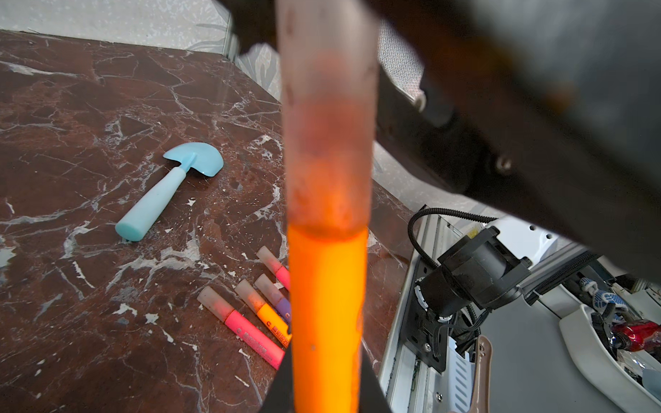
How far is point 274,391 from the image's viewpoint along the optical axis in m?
0.064

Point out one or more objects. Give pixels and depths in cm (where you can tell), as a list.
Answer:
- fitted cap [327,120]
- held orange pen [327,317]: 4.9 cm

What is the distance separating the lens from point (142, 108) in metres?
0.388

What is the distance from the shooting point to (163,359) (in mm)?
204

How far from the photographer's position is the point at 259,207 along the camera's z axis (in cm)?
37.1

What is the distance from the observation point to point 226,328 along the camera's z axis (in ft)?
0.795

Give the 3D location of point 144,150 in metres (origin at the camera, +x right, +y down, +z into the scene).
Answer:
(-0.263, -0.074, 0.336)

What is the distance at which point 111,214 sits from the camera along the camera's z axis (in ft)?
0.850

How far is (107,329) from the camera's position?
19.9 centimetres

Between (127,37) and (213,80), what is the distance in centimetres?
18.5

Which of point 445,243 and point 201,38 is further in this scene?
point 201,38

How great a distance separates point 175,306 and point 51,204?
6.27 inches

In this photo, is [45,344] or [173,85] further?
[173,85]

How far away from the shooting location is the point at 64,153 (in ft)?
0.911

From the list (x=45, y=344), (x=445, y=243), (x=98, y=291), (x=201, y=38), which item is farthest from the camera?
(x=201, y=38)

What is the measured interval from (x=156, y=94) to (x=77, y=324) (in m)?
0.380

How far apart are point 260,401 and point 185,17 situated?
797mm

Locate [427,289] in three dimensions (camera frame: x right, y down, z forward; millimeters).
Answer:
(151, 121, 378)
